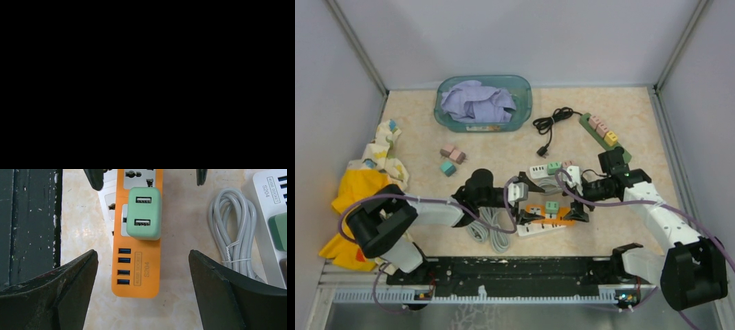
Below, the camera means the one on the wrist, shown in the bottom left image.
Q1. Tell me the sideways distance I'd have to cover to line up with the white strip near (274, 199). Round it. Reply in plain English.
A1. To line the gripper up with the white strip near (274, 199), it needs to move 15 centimeters right.

